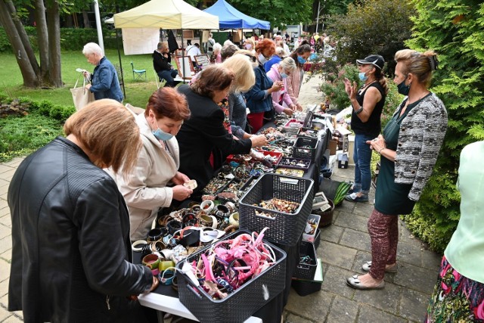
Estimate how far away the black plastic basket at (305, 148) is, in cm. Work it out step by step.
Opposite edges: (293, 145), (316, 149)
True span ~ 24.2 cm
Span in pixels = sqrt((316 - 293)**2 + (149 - 145)**2) = 23 px
Focal length ~ 330 px
Distance = focal length * true span / span in pixels = 330 * 24.2 / 23 = 347.2 cm
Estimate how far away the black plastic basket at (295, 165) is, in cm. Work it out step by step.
Opposite edges: (279, 161), (309, 166)
True span ~ 31.1 cm
Span in pixels = sqrt((309 - 279)**2 + (166 - 161)**2) = 30 px
Distance = focal length * true span / span in pixels = 330 * 31.1 / 30 = 342.1 cm
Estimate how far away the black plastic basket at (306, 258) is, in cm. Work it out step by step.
Opposite edges: (310, 242), (303, 280)
True span ~ 32.8 cm
Span in pixels = sqrt((310 - 303)**2 + (280 - 242)**2) = 39 px
Distance = focal length * true span / span in pixels = 330 * 32.8 / 39 = 277.5 cm
